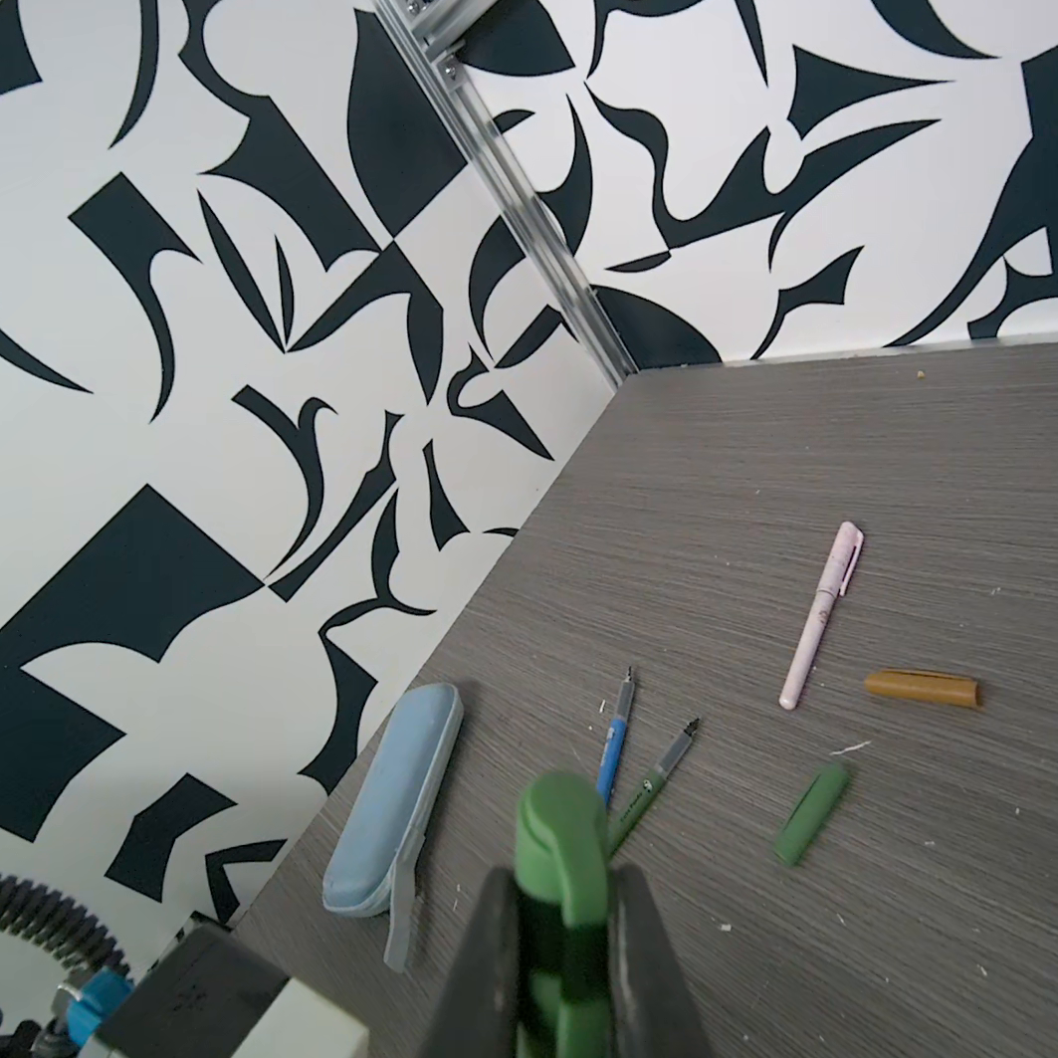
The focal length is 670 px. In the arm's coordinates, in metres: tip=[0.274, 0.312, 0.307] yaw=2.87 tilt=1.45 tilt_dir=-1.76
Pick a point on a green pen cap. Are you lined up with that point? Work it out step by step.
Green pen cap: pixel (560, 827)
Going straight down, the gripper lands at: (554, 899)
Error right in the image ≈ 0.010 m
Error up in the image ≈ 0.001 m
Image right, in the arm's axes = (cos(yaw), sin(yaw)) = (cos(2.87), sin(2.87)) = (-0.963, 0.268)
Image up, in the arm's axes = (-sin(yaw), cos(yaw)) = (-0.268, -0.963)
Move = error right × image right + error up × image up = 0.010 × (-0.963, 0.268) + 0.001 × (-0.268, -0.963) = (-0.010, 0.002) m
Target = tip + move = (0.274, 0.312) + (-0.010, 0.002) = (0.264, 0.314) m
Distance to move = √((-0.010)² + 0.002²) = 0.010 m
Lined up (within 0.02 m)? 0.010 < 0.02, so yes
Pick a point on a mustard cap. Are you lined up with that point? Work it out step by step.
Mustard cap: pixel (921, 689)
Going straight down, the gripper lands at: (554, 899)
Error right in the image ≈ 0.062 m
Error up in the image ≈ 0.206 m
Image right, in the arm's axes = (cos(yaw), sin(yaw)) = (cos(2.87), sin(2.87)) = (-0.963, 0.268)
Image up, in the arm's axes = (-sin(yaw), cos(yaw)) = (-0.268, -0.963)
Move = error right × image right + error up × image up = 0.062 × (-0.963, 0.268) + 0.206 × (-0.268, -0.963) = (-0.115, -0.182) m
Target = tip + move = (0.274, 0.312) + (-0.115, -0.182) = (0.159, 0.130) m
Distance to move = √((-0.115)² + (-0.182)²) = 0.215 m
Lined up (within 0.02 m)? 0.215 ≥ 0.02, so no
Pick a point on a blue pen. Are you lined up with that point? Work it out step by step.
Blue pen: pixel (612, 740)
Going straight down, the gripper lands at: (554, 899)
Error right in the image ≈ -0.134 m, after correcting for the viewing angle (in raw pixels, the point is right of the landing spot)
Error up in the image ≈ 0.257 m
Image right, in the arm's axes = (cos(yaw), sin(yaw)) = (cos(2.87), sin(2.87)) = (-0.963, 0.268)
Image up, in the arm's axes = (-sin(yaw), cos(yaw)) = (-0.268, -0.963)
Move = error right × image right + error up × image up = -0.134 × (-0.963, 0.268) + 0.257 × (-0.268, -0.963) = (0.060, -0.283) m
Target = tip + move = (0.274, 0.312) + (0.060, -0.283) = (0.334, 0.029) m
Distance to move = √(0.060² + (-0.283)²) = 0.289 m
Lined up (within 0.02 m)? 0.289 ≥ 0.02, so no
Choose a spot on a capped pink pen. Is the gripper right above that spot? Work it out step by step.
Capped pink pen: pixel (821, 616)
Going straight down, the gripper lands at: (554, 899)
Error right in the image ≈ 0.029 m
Error up in the image ≈ 0.279 m
Image right, in the arm's axes = (cos(yaw), sin(yaw)) = (cos(2.87), sin(2.87)) = (-0.963, 0.268)
Image up, in the arm's axes = (-sin(yaw), cos(yaw)) = (-0.268, -0.963)
Move = error right × image right + error up × image up = 0.029 × (-0.963, 0.268) + 0.279 × (-0.268, -0.963) = (-0.103, -0.261) m
Target = tip + move = (0.274, 0.312) + (-0.103, -0.261) = (0.171, 0.051) m
Distance to move = √((-0.103)² + (-0.261)²) = 0.281 m
Lined up (within 0.02 m)? 0.281 ≥ 0.02, so no
